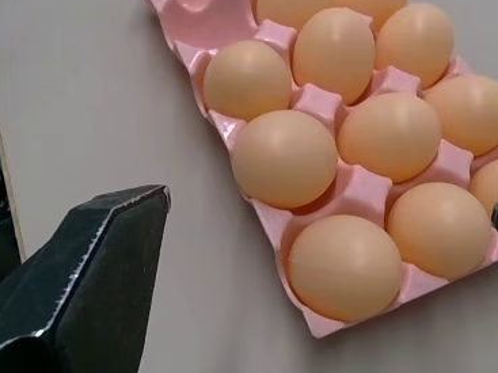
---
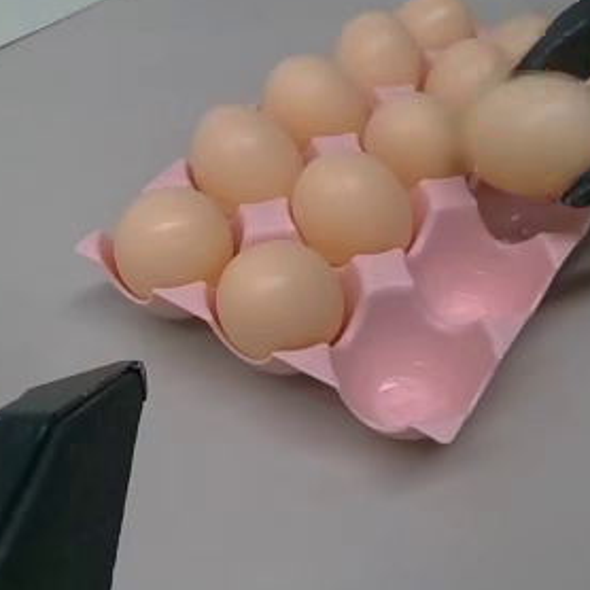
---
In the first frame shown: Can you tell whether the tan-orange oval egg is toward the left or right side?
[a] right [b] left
[a] right
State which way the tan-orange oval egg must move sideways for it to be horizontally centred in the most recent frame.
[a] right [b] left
[a] right
